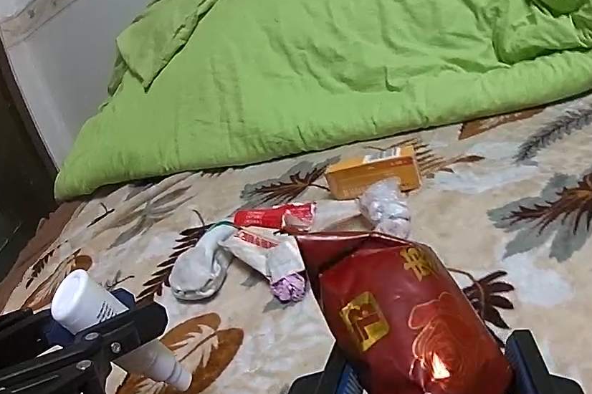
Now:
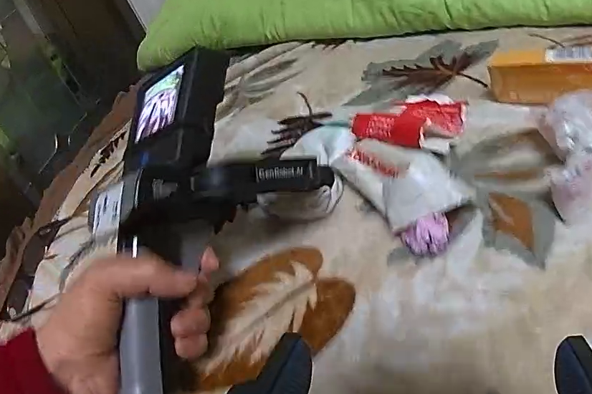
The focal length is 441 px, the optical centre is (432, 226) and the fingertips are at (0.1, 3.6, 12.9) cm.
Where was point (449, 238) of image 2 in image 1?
[305, 288]
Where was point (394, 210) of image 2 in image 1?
[274, 268]
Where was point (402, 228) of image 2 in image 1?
[276, 281]
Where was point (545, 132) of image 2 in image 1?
[365, 213]
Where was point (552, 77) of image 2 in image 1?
[370, 174]
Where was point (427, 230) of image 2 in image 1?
[290, 283]
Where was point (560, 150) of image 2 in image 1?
[374, 221]
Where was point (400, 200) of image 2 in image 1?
[278, 261]
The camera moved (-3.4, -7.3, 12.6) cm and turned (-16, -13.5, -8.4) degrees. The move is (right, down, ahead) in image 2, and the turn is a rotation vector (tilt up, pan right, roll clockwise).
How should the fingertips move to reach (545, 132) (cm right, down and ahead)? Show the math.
In image 1: (365, 213)
Lens distortion: too large to triangulate
Estimated depth ≈ 30.5 cm
Right of the camera ≈ 8.1 cm
Down from the camera ≈ -6.7 cm
From the fingertips = (right, down, depth) - fingertips = (8.1, -6.7, 30.5) - (0.1, 3.6, 12.9) = (8.0, -10.3, 17.6) cm
Between the fingers? no
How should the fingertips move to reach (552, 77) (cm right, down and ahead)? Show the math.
In image 1: (370, 174)
Lens distortion: too large to triangulate
Estimated depth ≈ 32.9 cm
Right of the camera ≈ 9.5 cm
Down from the camera ≈ -11.9 cm
From the fingertips = (right, down, depth) - fingertips = (9.5, -11.9, 32.9) - (0.1, 3.6, 12.9) = (9.4, -15.5, 20.0) cm
Between the fingers? no
